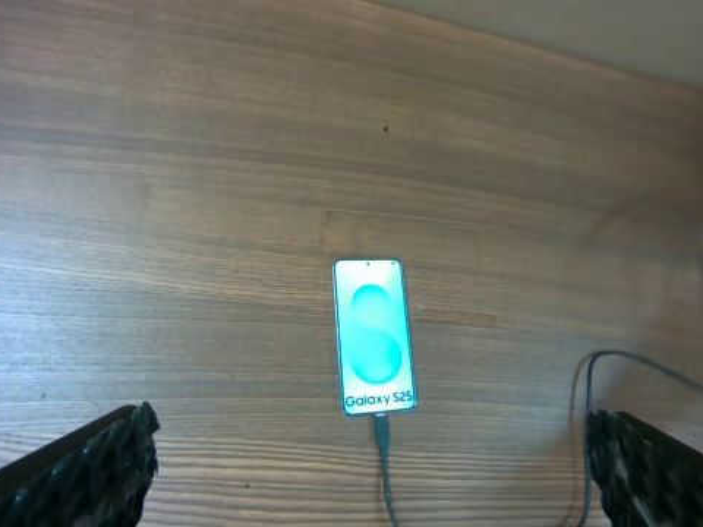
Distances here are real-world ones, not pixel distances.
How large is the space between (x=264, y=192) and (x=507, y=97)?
328mm

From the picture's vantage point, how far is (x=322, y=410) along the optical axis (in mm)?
425

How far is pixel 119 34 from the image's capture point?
488 millimetres

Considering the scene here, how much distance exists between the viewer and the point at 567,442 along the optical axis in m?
0.466

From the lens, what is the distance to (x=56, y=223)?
42.3cm

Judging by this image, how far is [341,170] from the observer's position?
1.637 feet

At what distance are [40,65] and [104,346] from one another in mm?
277

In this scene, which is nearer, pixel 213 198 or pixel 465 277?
pixel 213 198

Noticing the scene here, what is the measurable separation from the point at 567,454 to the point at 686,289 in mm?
269

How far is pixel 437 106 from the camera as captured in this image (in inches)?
21.65

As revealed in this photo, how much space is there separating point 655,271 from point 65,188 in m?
0.639

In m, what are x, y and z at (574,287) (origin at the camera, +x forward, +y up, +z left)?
(0.521, -0.027, -0.253)

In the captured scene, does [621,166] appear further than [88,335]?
Yes

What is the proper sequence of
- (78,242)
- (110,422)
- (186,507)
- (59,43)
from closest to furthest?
1. (110,422)
2. (186,507)
3. (78,242)
4. (59,43)

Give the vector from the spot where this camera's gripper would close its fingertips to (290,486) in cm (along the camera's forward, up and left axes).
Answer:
(30.7, -15.4, 5.6)

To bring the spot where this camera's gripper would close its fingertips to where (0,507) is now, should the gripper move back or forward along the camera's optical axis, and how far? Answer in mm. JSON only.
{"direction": "back", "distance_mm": 34}

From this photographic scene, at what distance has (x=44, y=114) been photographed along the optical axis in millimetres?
449

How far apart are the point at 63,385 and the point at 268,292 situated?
17.7cm

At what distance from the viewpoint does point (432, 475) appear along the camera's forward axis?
0.430 meters

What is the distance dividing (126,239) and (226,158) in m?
0.119

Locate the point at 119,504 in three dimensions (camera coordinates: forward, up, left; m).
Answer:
(0.089, -0.044, 0.042)

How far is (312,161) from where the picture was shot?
0.494m

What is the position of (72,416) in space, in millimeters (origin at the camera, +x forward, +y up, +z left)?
(384, -120, 219)

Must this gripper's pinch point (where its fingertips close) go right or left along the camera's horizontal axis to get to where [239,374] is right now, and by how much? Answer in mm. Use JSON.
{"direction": "left", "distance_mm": 102}

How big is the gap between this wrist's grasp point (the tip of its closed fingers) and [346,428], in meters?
0.349

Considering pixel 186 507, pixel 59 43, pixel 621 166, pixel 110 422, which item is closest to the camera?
pixel 110 422

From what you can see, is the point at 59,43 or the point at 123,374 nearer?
the point at 123,374
